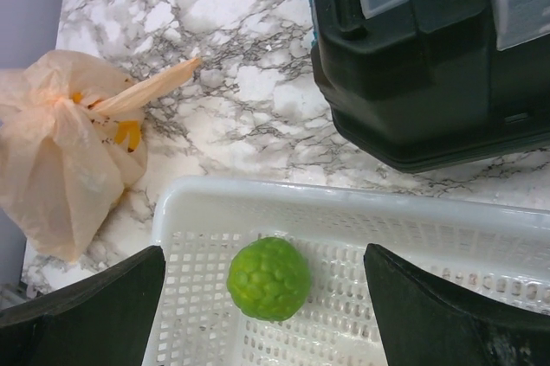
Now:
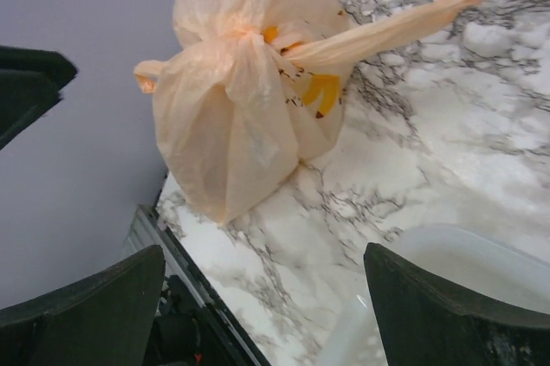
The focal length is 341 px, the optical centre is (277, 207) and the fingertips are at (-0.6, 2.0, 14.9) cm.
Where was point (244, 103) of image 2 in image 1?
[70, 147]
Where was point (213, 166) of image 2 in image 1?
[55, 206]
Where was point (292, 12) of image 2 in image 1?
[89, 82]
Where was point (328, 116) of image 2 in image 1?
[137, 149]
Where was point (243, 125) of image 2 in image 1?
[73, 165]
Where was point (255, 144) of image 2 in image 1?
[86, 177]
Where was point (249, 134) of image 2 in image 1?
[79, 171]
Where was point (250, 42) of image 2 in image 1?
[63, 105]
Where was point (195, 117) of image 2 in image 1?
[32, 166]
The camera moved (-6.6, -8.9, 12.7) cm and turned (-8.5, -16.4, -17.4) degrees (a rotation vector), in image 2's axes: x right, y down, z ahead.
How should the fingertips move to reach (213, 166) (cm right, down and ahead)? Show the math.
Same point in image 1: (55, 206)
Lens distortion: small
Without the rotation = (55, 206) rotated by (8.5, 16.4, 17.4) degrees = (187, 113)
Shift in y = 113 - 166 = -53 px
Pixels from centre = 113 - 207 = -94 px
Depth = (focal length * move down - pixels from centre * move ahead) / shift = (341 * (-8.9) - (-94) * 12.7) / (-53) = (-3034.9 - (-1193.8)) / (-53) = -1841.1 / (-53) = 34.7 cm
Right of the camera = (x - centre x) * depth / focal length = (213 - 277) * 34.7 / 341 = -6.5 cm
Down from the camera = (y - centre y) * depth / focal length = (166 - 207) * 34.7 / 341 = -4.2 cm
Offset = (right, down, depth) - fingertips = (-6.5, -4.2, 34.7) - (-0.6, 2.0, 14.9) = (-5.9, -6.2, 19.8) cm
Between the fingers? no
